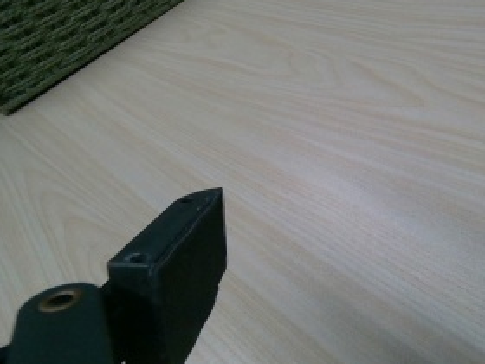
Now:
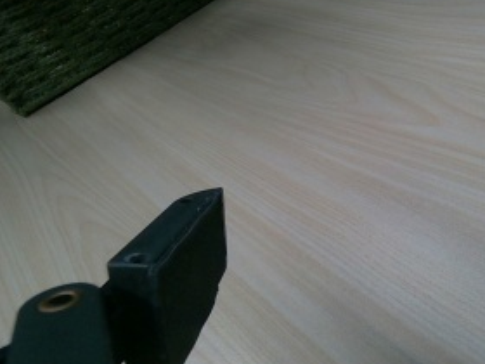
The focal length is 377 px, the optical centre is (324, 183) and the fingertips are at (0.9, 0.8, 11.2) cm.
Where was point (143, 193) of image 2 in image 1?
[128, 187]
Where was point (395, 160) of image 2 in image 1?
[381, 143]
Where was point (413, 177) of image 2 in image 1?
[399, 160]
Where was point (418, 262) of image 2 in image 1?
[404, 244]
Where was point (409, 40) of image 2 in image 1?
[394, 24]
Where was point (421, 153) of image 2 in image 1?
[407, 135]
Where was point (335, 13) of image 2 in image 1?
out of view
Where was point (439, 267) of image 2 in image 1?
[426, 249]
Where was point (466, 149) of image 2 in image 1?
[453, 130]
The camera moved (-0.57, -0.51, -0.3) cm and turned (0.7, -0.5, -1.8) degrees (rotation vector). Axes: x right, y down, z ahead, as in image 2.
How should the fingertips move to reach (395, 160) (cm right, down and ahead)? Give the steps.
In image 1: (381, 143)
Lens distortion: small, but the parallax is too slight for a reliable depth
Depth ≈ 20.2 cm
Right of the camera = (x - centre x) × depth / focal length = (395 - 324) × 20.2 / 377 = 3.8 cm
Down from the camera = (y - centre y) × depth / focal length = (160 - 183) × 20.2 / 377 = -1.2 cm
From the fingertips = (right, down, depth) - fingertips = (3.8, -1.2, 20.2) - (0.9, 0.8, 11.2) = (2.9, -2.0, 9.0) cm
Between the fingers? no
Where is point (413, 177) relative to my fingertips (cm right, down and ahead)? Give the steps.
In image 1: (399, 160)
Lens distortion: small, but the parallax is too slight for a reliable depth
Depth ≈ 19.2 cm
Right of the camera = (x - centre x) × depth / focal length = (413 - 324) × 19.2 / 377 = 4.5 cm
Down from the camera = (y - centre y) × depth / focal length = (177 - 183) × 19.2 / 377 = -0.3 cm
From the fingertips = (right, down, depth) - fingertips = (4.5, -0.3, 19.2) - (0.9, 0.8, 11.2) = (3.6, -1.1, 8.0) cm
Between the fingers? no
